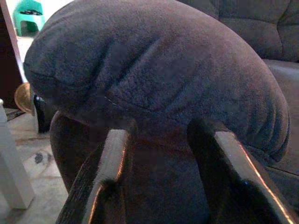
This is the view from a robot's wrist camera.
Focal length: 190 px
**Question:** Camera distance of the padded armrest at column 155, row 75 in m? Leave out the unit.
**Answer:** 0.132

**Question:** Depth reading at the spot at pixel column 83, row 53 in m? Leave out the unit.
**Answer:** 0.128

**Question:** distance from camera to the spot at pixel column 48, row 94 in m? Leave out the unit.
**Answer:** 0.148

